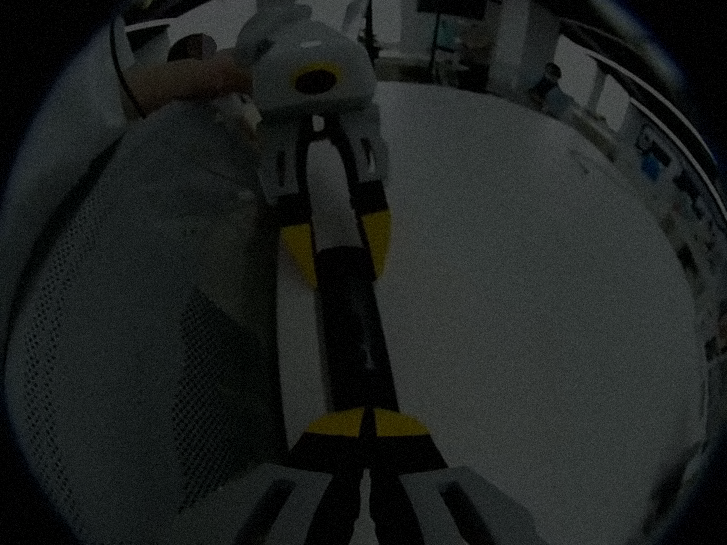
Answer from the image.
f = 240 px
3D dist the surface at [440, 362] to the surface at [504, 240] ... 14cm
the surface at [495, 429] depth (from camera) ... 13cm
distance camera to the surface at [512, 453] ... 12cm
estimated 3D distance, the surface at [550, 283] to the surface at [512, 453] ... 16cm
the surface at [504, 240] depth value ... 21cm
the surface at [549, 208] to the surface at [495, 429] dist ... 28cm
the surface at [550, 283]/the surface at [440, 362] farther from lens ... the surface at [550, 283]
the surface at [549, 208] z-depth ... 24cm
